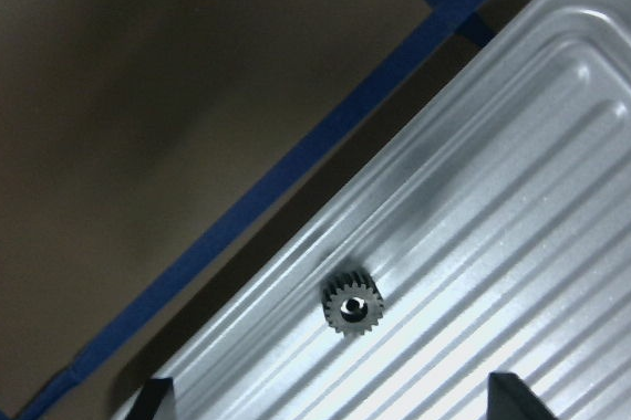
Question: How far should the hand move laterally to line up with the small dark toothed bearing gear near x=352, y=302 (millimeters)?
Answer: 11 millimeters right.

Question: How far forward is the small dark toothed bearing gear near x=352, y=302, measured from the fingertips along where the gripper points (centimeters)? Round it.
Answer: 3 centimeters.

